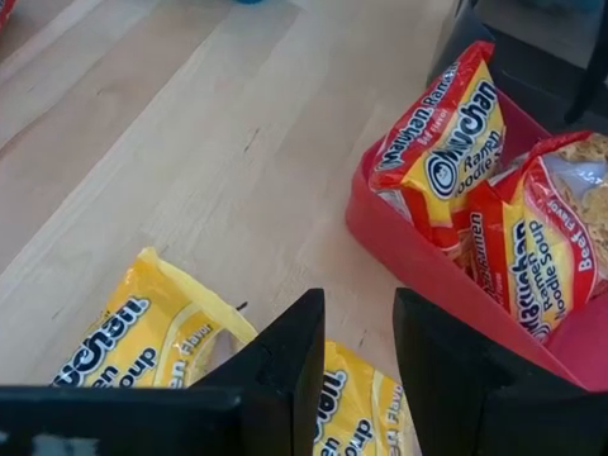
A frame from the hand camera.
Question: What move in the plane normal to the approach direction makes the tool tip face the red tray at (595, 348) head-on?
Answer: Right by 15.5 centimetres, then down by 9.3 centimetres

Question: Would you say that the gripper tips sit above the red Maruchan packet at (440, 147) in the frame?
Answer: No

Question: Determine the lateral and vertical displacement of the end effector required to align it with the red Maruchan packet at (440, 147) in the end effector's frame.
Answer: Right by 5.4 centimetres, then up by 2.3 centimetres

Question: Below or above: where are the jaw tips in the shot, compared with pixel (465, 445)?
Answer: Above

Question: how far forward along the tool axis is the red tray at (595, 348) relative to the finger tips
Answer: 10.9 centimetres

